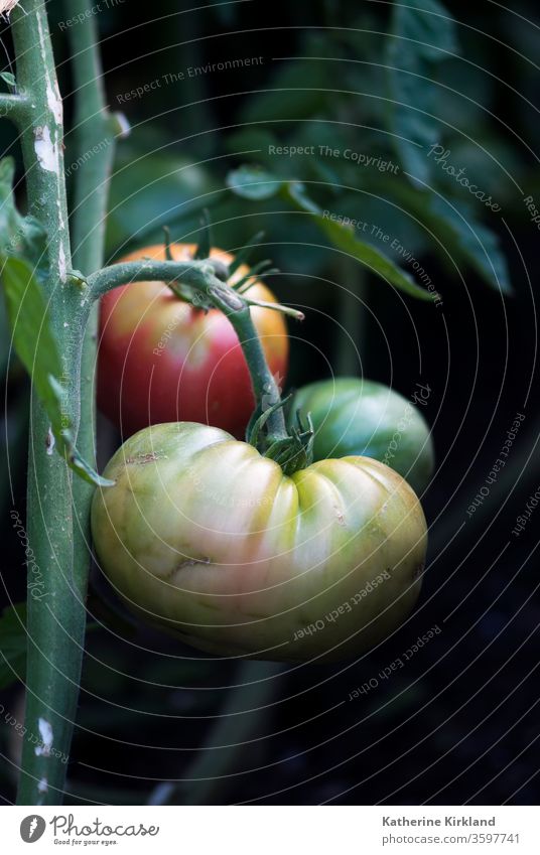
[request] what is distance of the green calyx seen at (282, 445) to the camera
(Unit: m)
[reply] Approx. 0.438 m
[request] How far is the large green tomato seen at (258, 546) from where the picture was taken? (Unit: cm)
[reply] Approx. 41.2 cm
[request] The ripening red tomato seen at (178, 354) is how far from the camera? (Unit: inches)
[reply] Approx. 19.0 in
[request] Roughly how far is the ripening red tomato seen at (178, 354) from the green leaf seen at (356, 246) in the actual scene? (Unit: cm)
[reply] Approx. 7.7 cm
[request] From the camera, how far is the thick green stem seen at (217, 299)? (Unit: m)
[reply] Approx. 0.441 m
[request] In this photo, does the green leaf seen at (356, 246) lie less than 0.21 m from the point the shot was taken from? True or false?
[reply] False
